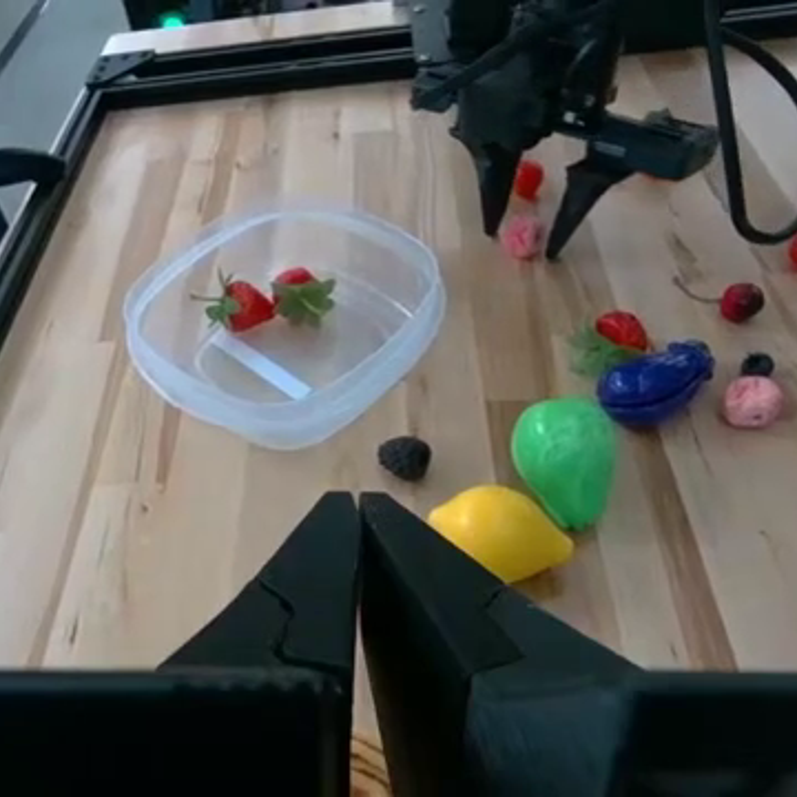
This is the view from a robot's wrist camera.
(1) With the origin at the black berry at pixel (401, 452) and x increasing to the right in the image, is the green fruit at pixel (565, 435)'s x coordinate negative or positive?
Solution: positive
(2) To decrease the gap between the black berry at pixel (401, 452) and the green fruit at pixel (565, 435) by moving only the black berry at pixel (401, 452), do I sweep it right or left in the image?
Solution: right
